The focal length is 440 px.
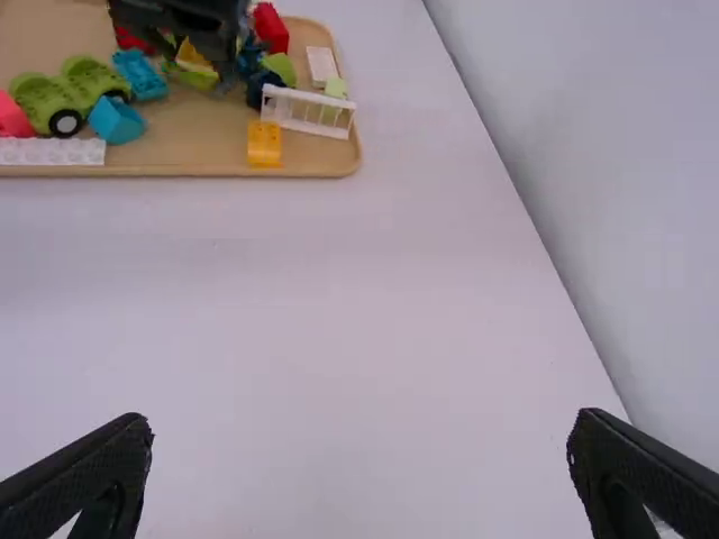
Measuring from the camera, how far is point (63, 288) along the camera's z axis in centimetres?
34.0

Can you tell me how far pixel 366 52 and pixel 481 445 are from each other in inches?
19.80

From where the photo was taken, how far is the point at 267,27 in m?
0.511

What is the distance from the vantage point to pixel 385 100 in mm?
545

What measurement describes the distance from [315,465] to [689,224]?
357mm

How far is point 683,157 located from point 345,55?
40.4 centimetres

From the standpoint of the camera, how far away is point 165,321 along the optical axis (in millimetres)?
345

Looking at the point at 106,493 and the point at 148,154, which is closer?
the point at 106,493

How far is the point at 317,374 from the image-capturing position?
35.2cm

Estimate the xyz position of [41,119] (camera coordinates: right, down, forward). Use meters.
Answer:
(-0.281, -0.137, 0.384)

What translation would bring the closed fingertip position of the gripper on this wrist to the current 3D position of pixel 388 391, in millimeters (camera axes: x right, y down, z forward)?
(21, 60, 263)

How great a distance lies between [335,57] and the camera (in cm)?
54.7

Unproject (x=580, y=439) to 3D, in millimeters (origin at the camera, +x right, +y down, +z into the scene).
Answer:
(46, 34, 91)

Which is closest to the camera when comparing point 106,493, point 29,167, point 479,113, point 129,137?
point 106,493

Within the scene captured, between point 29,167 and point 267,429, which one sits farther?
point 29,167

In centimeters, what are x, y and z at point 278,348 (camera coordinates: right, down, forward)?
(-6.7, 5.9, 35.5)

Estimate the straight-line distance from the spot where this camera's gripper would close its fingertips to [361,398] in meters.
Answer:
0.263

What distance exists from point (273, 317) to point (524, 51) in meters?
0.434

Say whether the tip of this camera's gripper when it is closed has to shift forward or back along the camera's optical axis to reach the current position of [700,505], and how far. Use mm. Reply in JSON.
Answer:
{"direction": "back", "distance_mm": 35}

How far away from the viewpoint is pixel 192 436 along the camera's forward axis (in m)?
0.309

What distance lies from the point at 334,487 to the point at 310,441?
0.036m

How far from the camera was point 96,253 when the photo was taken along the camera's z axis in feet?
1.181

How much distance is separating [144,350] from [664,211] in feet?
1.463

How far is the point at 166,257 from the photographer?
37.3 cm

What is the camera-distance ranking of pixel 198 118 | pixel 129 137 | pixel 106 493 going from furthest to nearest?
pixel 198 118 > pixel 129 137 > pixel 106 493

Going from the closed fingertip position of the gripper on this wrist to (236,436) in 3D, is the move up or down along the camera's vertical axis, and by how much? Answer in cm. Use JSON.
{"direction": "down", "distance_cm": 8.1}

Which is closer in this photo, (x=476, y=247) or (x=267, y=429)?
(x=267, y=429)
